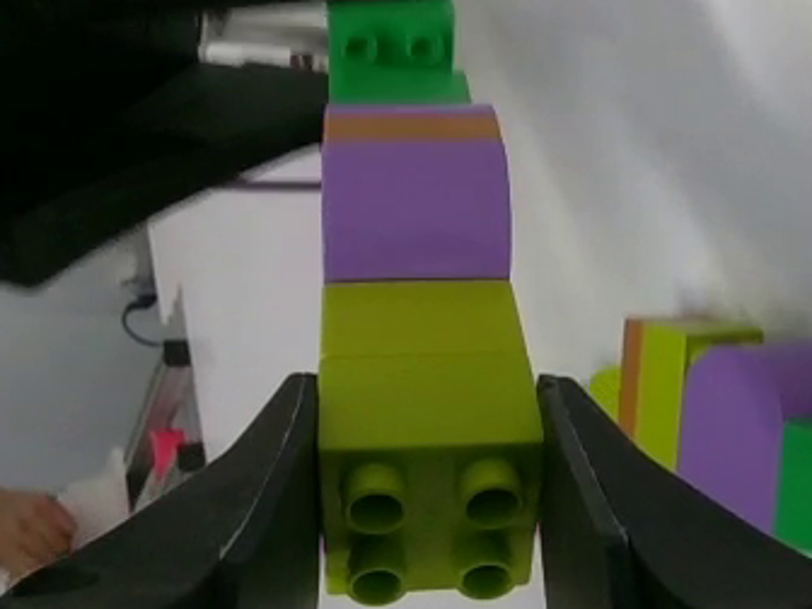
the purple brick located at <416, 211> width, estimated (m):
0.031
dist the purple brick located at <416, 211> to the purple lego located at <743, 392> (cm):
13.9
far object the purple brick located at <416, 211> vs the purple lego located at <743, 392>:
purple lego
